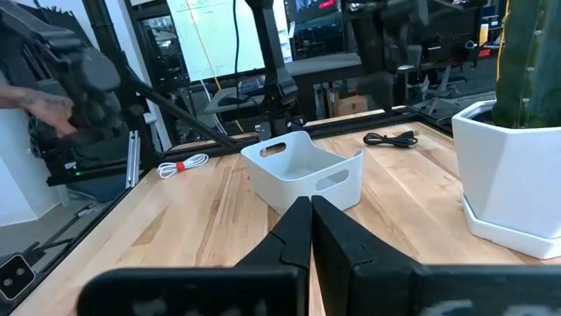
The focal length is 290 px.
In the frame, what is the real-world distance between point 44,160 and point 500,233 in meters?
0.988

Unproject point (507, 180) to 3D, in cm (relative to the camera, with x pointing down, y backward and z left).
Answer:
(2.2, -27.8, -22.0)

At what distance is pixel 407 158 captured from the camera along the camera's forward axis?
56.0 cm

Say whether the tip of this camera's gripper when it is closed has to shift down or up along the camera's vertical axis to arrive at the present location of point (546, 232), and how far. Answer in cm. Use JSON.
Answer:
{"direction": "down", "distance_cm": 5.5}

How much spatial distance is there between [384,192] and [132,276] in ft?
1.518

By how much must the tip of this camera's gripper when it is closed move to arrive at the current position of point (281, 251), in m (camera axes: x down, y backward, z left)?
(0.002, 0.046, 0.011)

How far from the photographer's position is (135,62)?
11.219 ft

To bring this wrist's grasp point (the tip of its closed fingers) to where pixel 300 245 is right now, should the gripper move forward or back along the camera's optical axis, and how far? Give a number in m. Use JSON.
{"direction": "back", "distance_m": 0.043}

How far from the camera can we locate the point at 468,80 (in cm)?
260.6

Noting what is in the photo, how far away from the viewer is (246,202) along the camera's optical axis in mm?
503

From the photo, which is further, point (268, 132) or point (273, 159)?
point (268, 132)

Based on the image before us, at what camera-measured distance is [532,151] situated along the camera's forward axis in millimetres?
255

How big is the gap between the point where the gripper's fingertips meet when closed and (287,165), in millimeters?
441

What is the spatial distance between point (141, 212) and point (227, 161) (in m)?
0.239

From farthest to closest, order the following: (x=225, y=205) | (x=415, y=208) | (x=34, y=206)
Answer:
(x=34, y=206) → (x=225, y=205) → (x=415, y=208)

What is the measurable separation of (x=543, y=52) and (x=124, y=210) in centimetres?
65.5

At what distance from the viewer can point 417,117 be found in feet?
2.505

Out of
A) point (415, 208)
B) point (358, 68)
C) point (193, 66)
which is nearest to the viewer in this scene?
point (415, 208)

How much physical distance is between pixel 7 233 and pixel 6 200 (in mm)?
312

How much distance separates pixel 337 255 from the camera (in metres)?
0.069

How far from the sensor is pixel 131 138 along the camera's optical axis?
28.18 inches

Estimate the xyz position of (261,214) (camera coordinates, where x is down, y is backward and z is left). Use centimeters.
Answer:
(9.1, -45.9, 3.8)

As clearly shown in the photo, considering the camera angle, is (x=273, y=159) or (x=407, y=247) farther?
(x=273, y=159)

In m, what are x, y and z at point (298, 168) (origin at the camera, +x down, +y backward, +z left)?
(0.019, -0.556, -0.026)

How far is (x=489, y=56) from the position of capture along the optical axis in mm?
2365

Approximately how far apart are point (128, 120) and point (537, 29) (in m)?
0.775
